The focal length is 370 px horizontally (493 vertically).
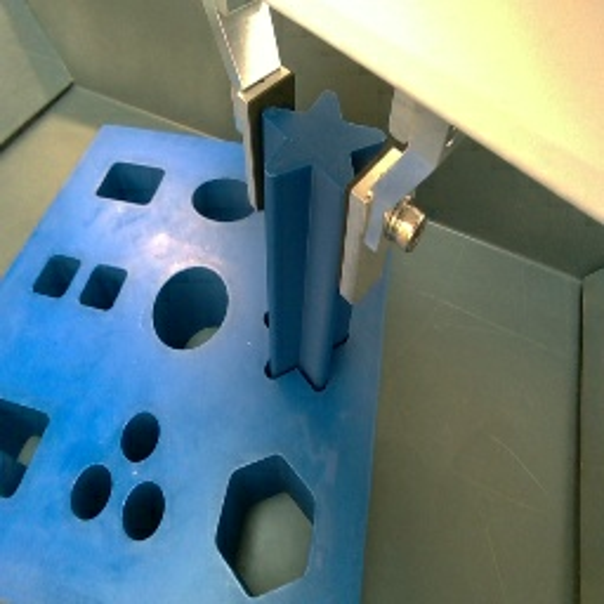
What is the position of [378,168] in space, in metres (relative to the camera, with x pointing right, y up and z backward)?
(0.027, 0.032, -0.117)

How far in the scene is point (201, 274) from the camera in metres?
0.226

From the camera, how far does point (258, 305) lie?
210 millimetres

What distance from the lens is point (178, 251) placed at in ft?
0.752

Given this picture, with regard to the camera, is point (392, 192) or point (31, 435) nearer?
point (392, 192)

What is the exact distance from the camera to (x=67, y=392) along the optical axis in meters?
0.189

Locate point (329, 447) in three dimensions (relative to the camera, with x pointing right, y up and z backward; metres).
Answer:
(0.016, -0.052, -0.174)

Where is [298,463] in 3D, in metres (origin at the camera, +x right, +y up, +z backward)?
(0.002, -0.056, -0.171)

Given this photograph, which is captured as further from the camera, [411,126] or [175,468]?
[175,468]

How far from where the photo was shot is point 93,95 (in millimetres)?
395

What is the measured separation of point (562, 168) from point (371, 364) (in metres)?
0.133

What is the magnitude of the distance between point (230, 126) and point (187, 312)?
0.161 m

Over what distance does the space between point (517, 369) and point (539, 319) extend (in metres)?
0.038

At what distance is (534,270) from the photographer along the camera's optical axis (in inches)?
10.91

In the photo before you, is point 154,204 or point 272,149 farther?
point 154,204

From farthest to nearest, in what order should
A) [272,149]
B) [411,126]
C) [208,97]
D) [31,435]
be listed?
[208,97] > [31,435] > [272,149] > [411,126]

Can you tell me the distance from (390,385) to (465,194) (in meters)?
0.130

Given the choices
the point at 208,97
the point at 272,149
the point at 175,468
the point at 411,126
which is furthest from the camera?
the point at 208,97

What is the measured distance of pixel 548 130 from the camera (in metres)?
0.066

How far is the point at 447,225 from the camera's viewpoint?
0.973 feet

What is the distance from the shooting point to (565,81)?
0.063m

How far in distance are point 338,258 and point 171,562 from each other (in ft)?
0.388

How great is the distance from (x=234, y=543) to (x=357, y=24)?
0.187 meters
